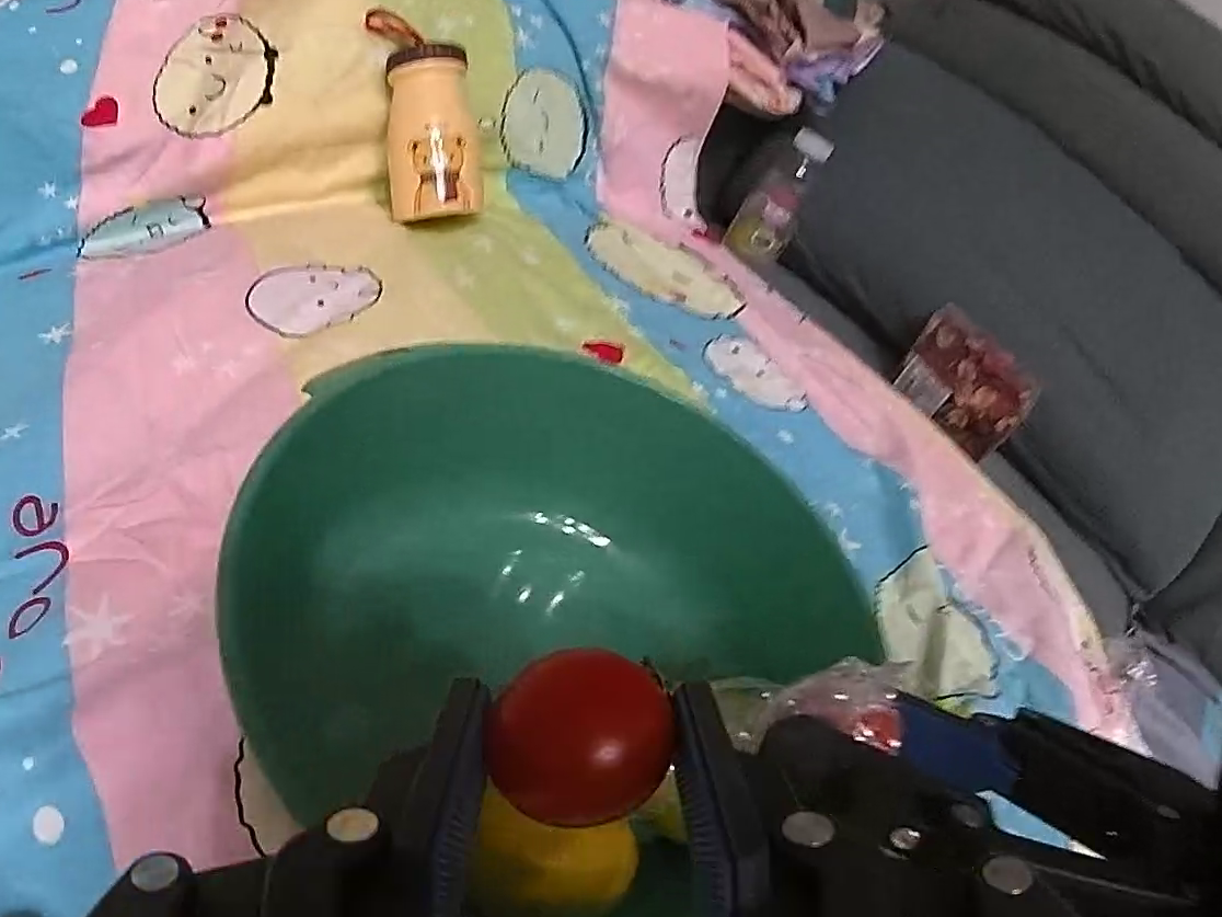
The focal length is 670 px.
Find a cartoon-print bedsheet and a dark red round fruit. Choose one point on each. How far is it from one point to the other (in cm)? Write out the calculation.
Cartoon-print bedsheet: pixel (151, 207), depth ≈ 36.6 cm
Dark red round fruit: pixel (577, 746), depth ≈ 10.3 cm
Offset in the image plane ≈ 41.1 cm
Depth offset = 36.6 − 10.3 = 26.3 cm
Straight-line distance = √(offset in the image plane² + depth offset²) = √(41.1² + 26.3²) = 48.8 cm
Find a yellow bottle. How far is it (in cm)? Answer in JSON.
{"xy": [431, 128], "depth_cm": 41.0}
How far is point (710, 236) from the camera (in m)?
0.676
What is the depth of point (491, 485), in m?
0.263
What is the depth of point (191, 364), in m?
0.293
